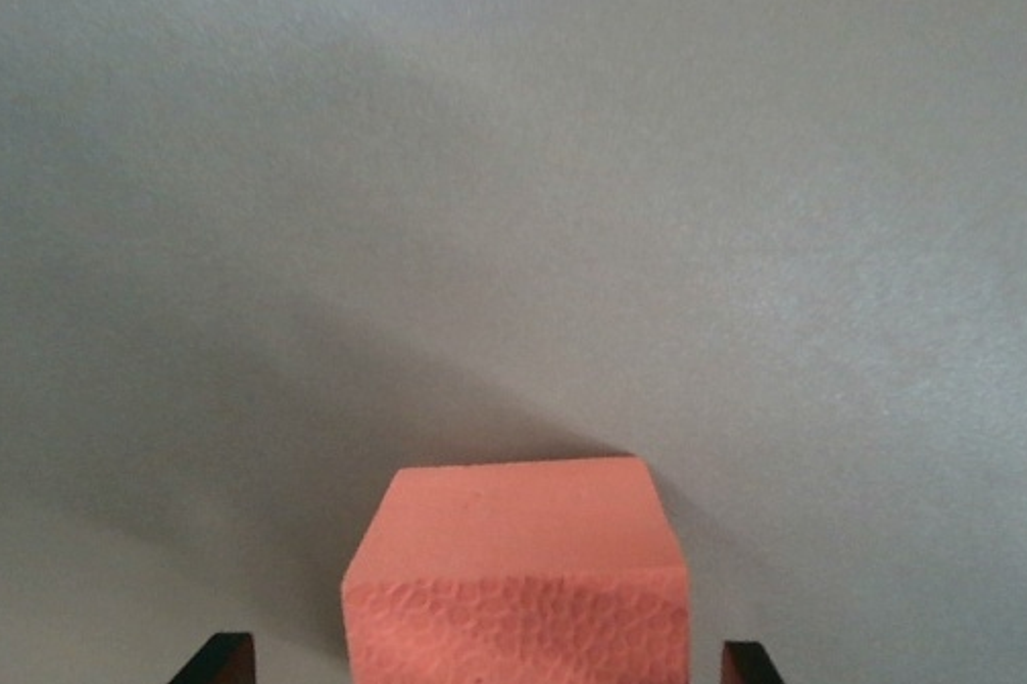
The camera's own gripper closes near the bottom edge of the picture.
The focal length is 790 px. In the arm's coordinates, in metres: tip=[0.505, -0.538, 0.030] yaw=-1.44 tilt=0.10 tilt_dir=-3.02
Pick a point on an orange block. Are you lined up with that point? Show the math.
Orange block: at (517, 658)
Spot straight below the gripper: (489, 679)
Gap right in the picture: about 0.007 m
Gap up in the picture: about 0.021 m
Picture right, in the arm's axes = (cos(yaw), sin(yaw)) = (cos(-1.44), sin(-1.44)) = (0.130, -0.991)
Picture up, in the arm's axes = (-sin(yaw), cos(yaw)) = (0.991, 0.130)
Move = gap right * picture right + gap up * picture up = 0.007 * (0.130, -0.991) + 0.021 * (0.991, 0.130) = (0.022, -0.004) m
Target = tip + move = (0.505, -0.538) + (0.022, -0.004) = (0.527, -0.542) m
Length of the move = sqrt(0.022^2 + (-0.004)^2) = 0.022 m
Lined up (within 0.02 m)? 0.022 >= 0.02, so no
